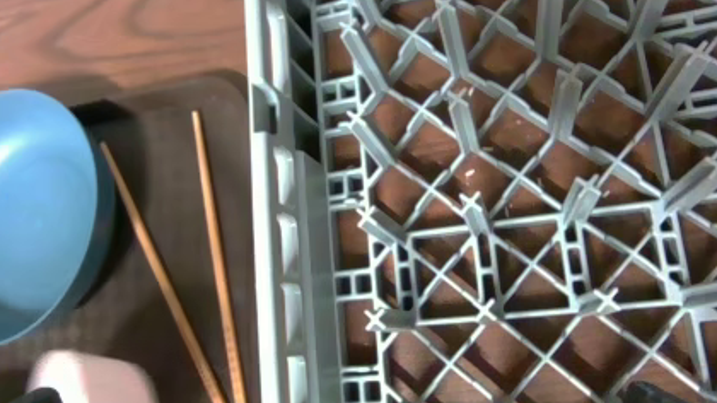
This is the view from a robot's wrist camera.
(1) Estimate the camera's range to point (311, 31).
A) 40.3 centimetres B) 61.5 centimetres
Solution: A
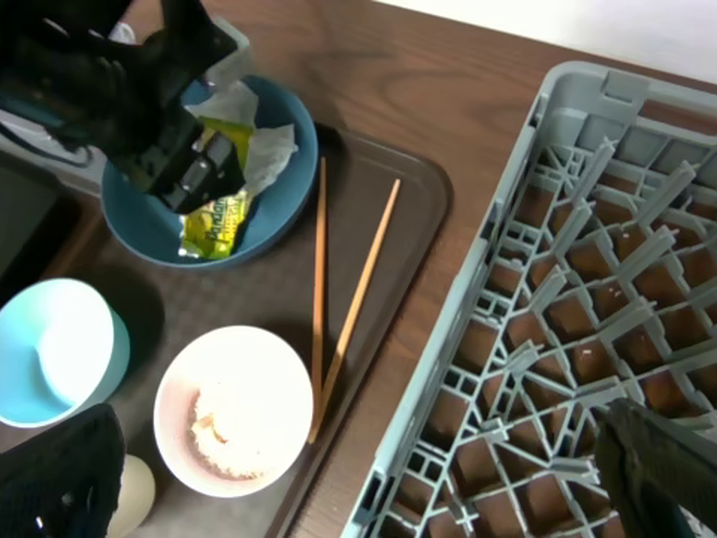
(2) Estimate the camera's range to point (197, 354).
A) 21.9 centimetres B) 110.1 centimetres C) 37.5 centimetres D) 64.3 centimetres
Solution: C
